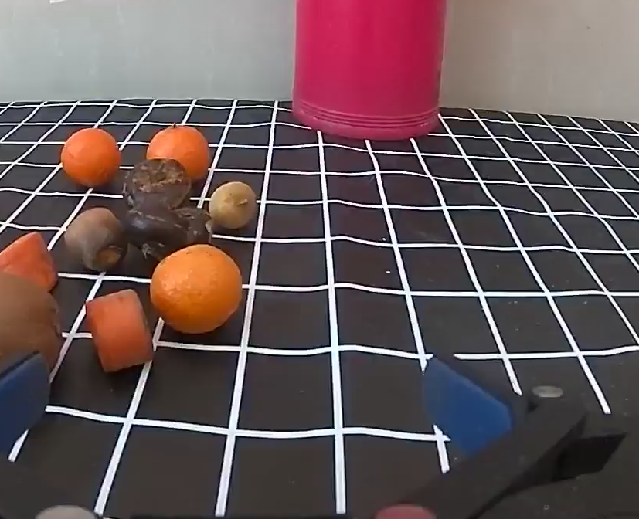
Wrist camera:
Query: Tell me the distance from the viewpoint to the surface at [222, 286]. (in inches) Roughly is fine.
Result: 9 inches.
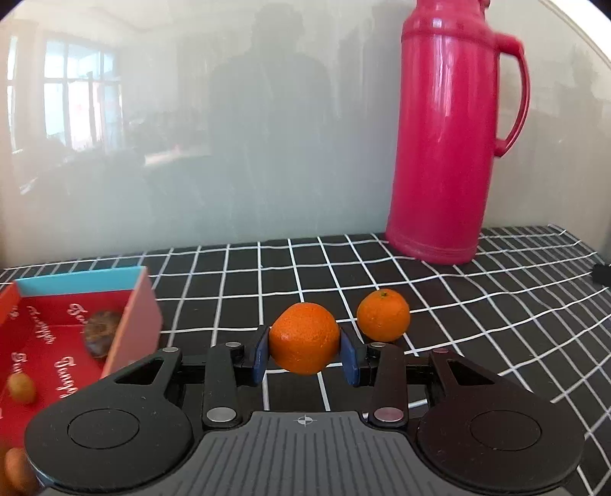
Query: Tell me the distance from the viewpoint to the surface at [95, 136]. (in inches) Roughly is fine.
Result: 11 inches.
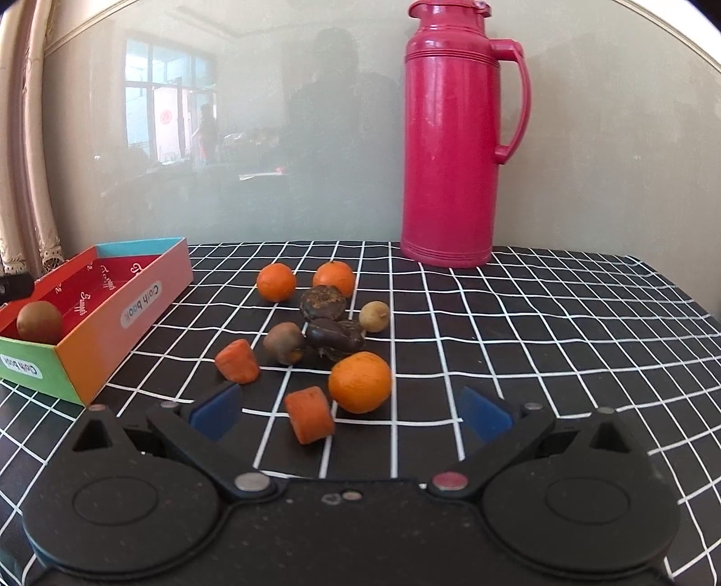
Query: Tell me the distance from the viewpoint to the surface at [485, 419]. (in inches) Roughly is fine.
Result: 4 inches.
